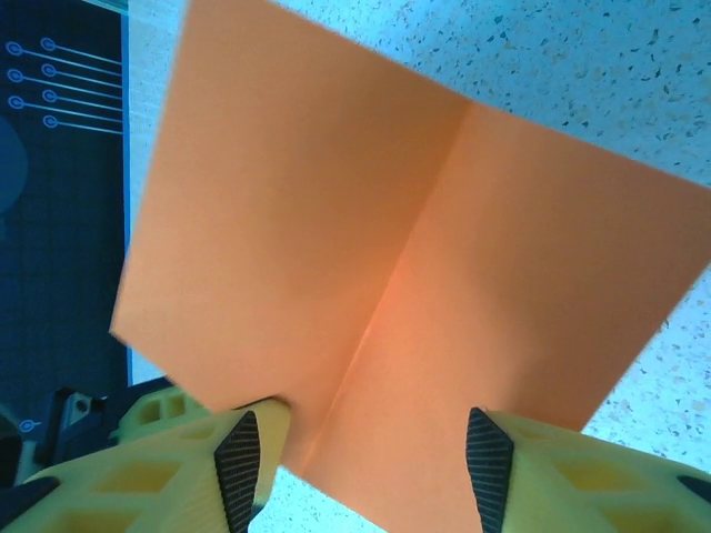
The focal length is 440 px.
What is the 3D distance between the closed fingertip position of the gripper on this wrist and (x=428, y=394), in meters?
0.058

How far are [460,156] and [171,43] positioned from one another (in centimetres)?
53.1

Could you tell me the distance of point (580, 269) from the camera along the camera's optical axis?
4.27 inches

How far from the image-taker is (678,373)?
16.3 cm

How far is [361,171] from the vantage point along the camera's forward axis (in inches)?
4.92

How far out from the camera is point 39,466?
170 mm

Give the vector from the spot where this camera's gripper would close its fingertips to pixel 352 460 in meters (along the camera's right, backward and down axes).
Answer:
(-0.003, -0.082, 0.042)

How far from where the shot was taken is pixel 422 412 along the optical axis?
0.148 meters

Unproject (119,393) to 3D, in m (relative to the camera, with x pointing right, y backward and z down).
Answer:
(-0.099, -0.179, 0.051)

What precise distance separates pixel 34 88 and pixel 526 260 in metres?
0.763

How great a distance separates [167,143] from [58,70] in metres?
0.721

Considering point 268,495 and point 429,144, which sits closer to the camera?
point 429,144

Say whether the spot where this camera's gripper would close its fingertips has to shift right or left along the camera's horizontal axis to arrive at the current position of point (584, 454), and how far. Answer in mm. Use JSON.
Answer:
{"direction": "right", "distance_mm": 35}

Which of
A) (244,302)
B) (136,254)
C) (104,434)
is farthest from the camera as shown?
(104,434)

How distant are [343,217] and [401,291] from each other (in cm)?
3.5

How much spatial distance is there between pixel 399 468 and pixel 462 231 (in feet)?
0.296

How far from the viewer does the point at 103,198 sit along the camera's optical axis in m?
0.687

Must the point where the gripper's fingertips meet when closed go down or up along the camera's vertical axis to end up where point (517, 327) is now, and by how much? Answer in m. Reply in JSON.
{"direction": "up", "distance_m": 0.019}

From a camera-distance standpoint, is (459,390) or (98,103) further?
(98,103)

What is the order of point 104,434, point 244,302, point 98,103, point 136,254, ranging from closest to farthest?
point 136,254 → point 244,302 → point 104,434 → point 98,103

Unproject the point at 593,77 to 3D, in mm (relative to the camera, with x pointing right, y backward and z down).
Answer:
(100, -182, -82)

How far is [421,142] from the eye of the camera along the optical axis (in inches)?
4.99

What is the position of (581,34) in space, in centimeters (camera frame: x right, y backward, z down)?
(9.7, -18.5, -10.2)

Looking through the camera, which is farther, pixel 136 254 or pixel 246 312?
pixel 246 312

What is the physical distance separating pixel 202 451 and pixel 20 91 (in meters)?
0.760

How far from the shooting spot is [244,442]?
0.274ft

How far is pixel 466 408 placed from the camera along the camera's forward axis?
0.136 m
